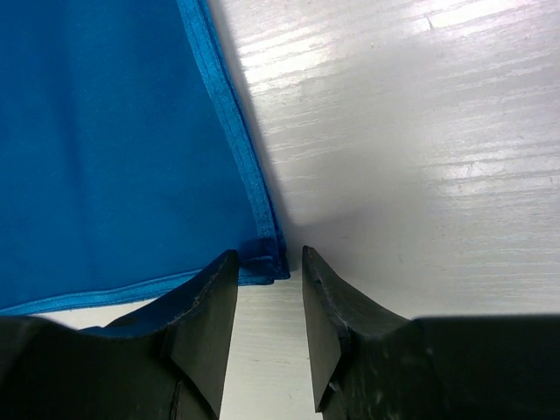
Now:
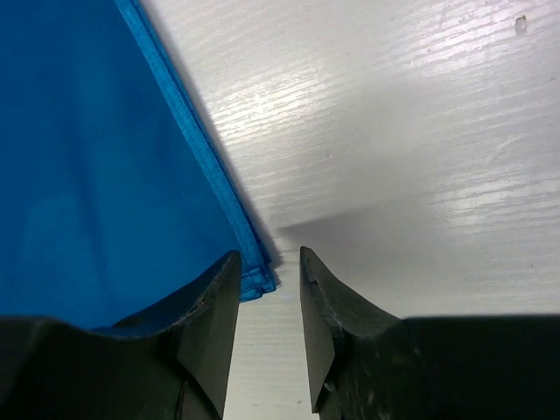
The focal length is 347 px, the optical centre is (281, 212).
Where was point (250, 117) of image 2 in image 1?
out of view
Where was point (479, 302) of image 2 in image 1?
[545, 243]
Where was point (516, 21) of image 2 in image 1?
out of view
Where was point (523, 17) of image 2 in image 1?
out of view
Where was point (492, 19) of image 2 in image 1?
out of view
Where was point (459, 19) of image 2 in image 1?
out of view
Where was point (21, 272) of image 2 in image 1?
out of view
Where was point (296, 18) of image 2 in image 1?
out of view
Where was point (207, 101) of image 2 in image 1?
out of view
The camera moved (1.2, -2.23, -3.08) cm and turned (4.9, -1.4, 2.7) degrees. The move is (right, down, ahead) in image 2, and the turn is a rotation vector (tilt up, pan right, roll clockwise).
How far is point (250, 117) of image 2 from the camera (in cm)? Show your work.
Same point in image 1: out of view, so can't triangulate
Estimated depth ≈ 15.5 cm
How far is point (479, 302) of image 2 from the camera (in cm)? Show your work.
Same point in image 1: (545, 243)
Lens distortion: small
Without the rotation = (545, 243) rotated by (-4.9, 1.4, -2.7) degrees = (563, 261)
Parallax in x = 563 - 479 = 84 px
Pixels from centre = 563 - 281 = 282 px
Depth = (focal length * move right - pixels from centre * move ahead) / parallax = (347 * 1.2 - 282 * (-3.08)) / 84 = (416.4 - (-868.56)) / 84 = 1284.96 / 84 = 15.3 cm
